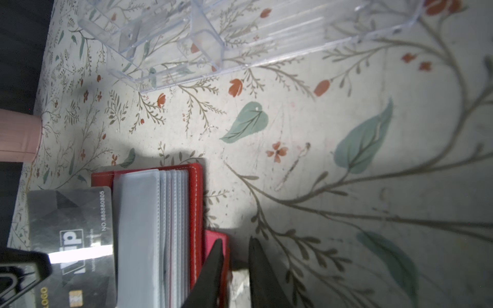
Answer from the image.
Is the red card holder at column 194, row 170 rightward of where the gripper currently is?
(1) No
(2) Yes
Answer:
(1)
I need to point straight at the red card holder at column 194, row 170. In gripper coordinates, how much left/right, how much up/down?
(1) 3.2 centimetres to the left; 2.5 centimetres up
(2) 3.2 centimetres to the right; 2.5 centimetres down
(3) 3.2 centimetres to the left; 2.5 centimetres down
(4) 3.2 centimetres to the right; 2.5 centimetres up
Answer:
(1)
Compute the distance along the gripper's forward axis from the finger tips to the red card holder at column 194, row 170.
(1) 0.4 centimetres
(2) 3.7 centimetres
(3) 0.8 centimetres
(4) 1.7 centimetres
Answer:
(2)
